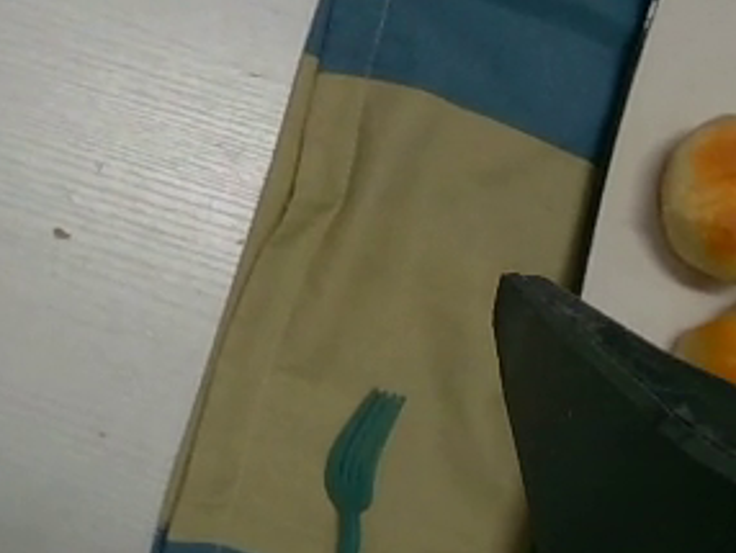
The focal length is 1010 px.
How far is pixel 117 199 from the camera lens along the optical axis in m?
0.396

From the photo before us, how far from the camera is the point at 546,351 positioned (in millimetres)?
133

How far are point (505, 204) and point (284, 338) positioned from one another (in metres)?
0.109

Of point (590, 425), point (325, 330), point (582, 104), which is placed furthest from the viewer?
point (582, 104)

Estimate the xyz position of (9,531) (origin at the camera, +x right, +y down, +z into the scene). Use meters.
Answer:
(-0.136, 0.096, 0.378)

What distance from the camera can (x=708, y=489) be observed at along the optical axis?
3.50 inches

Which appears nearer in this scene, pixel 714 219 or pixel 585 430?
pixel 585 430

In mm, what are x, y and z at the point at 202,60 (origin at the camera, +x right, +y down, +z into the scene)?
(-69, -89, 408)

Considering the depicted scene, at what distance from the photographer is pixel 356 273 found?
415mm

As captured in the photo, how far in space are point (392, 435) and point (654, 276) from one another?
0.130 m

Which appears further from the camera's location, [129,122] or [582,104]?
[582,104]

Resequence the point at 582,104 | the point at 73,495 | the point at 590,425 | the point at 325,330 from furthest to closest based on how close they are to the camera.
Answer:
the point at 582,104 → the point at 325,330 → the point at 73,495 → the point at 590,425

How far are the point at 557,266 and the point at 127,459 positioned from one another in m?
0.192

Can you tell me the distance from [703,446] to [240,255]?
1.075 ft

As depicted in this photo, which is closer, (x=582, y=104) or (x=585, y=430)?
(x=585, y=430)

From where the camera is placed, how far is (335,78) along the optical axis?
41.8 cm

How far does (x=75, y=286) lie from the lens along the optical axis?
0.390 metres

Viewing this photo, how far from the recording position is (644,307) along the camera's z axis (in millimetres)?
437

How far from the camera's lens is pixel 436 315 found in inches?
16.62

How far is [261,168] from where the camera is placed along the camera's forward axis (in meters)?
0.412

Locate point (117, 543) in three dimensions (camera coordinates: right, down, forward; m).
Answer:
(-0.096, 0.102, 0.388)

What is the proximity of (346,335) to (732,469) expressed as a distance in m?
0.331

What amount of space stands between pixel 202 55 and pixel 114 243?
86 millimetres
